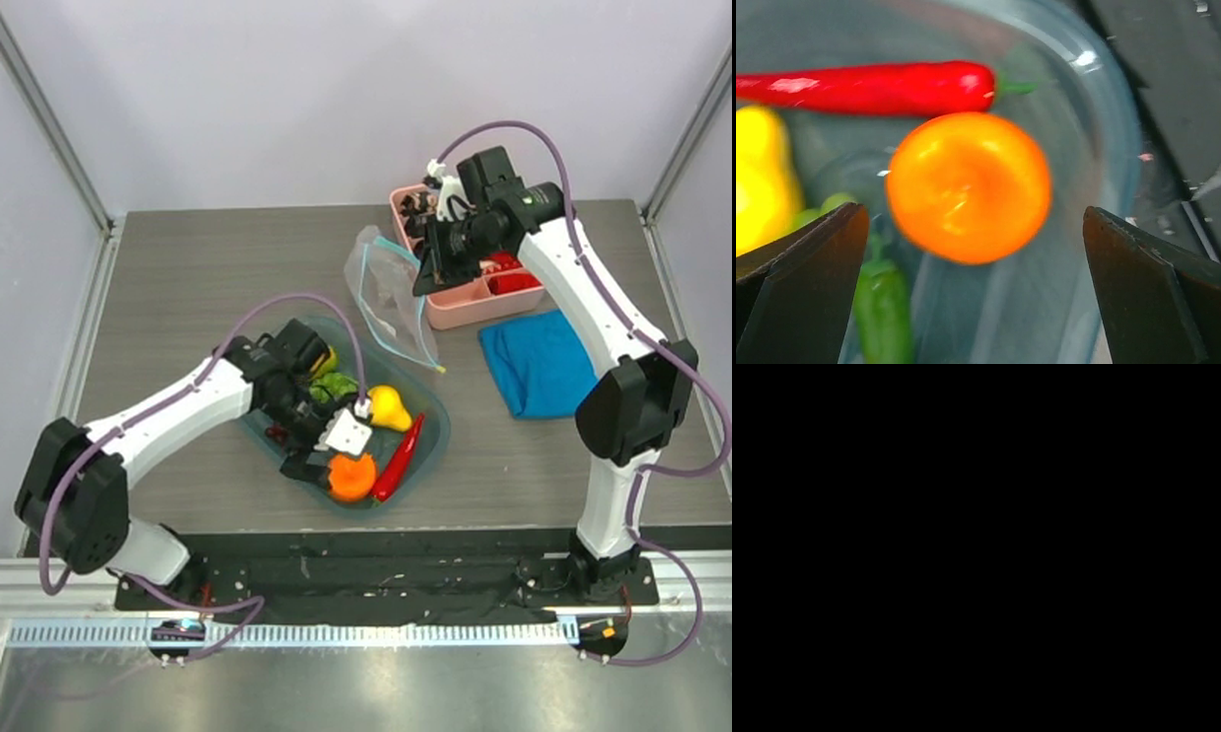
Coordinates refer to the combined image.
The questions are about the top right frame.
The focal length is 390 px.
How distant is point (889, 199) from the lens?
19.6cm

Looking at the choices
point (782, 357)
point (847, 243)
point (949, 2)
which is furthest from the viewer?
point (949, 2)

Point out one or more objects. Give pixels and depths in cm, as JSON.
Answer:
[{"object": "teal tray", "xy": [1106, 136], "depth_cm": 24.0}, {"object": "orange", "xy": [968, 187], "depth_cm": 18.5}]

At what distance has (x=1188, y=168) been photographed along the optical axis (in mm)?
238

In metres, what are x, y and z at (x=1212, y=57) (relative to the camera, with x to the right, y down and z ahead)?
(0.144, -0.076, 0.232)

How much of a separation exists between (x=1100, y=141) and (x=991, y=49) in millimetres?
88

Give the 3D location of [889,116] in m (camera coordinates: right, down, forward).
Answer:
(-0.056, -0.041, 0.240)

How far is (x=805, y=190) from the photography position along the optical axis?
0.246m

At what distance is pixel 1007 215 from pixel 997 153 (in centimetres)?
3.0

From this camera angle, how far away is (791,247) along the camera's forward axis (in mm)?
100

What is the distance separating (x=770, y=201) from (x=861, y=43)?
0.363 feet

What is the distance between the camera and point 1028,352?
0.251 meters

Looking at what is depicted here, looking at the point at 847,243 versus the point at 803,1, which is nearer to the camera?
the point at 847,243

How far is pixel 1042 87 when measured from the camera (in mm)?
238

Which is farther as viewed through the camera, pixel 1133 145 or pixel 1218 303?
pixel 1133 145

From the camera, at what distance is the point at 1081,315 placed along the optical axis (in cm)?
24.9

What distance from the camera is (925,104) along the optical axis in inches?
8.42
